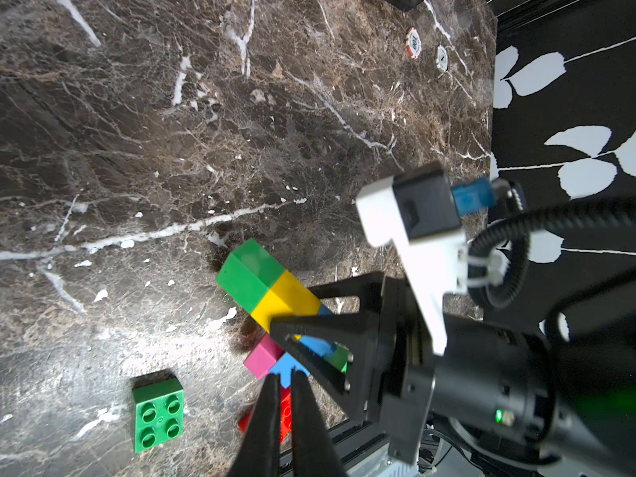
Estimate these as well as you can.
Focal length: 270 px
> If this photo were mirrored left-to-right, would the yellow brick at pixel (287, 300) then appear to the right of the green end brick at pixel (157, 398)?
no
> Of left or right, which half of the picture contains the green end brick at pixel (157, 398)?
left
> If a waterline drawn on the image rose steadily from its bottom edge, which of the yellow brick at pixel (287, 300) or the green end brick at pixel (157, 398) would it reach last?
the yellow brick
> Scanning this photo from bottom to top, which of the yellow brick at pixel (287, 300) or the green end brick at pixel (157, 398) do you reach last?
the yellow brick
